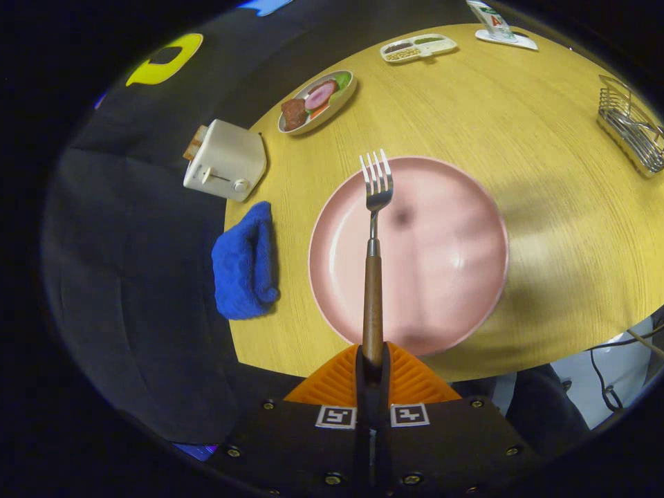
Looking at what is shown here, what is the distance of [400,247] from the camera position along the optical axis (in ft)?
0.64

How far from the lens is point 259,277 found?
0.990ft

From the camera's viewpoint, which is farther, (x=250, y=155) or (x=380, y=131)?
(x=250, y=155)

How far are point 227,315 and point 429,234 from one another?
355 mm

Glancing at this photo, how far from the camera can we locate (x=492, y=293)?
12.6 cm

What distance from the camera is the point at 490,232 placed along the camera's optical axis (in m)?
0.14

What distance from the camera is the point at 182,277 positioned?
1.972 feet

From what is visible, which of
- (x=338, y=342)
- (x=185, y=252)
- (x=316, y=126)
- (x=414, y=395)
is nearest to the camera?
(x=414, y=395)

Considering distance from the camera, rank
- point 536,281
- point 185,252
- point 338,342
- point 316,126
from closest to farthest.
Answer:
point 536,281 → point 338,342 → point 316,126 → point 185,252

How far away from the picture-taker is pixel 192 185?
1.152 feet

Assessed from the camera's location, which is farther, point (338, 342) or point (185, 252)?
point (185, 252)

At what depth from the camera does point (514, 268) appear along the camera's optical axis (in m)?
0.13

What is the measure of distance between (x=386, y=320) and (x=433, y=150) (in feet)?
0.65

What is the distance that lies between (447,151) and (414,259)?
12.9 centimetres

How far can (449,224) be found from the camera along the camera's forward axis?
0.17 m

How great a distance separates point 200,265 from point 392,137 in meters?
0.71

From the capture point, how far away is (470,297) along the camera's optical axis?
14.2 centimetres

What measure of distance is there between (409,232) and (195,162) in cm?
38.4

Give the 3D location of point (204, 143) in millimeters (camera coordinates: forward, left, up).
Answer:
(325, 246, 219)

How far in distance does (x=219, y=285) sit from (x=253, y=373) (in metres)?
0.26

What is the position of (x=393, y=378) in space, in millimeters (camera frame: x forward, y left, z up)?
(90, -27, -72)

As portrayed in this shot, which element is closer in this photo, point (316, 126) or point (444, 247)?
point (444, 247)

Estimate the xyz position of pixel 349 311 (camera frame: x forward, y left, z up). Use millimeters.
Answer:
(216, -16, -71)
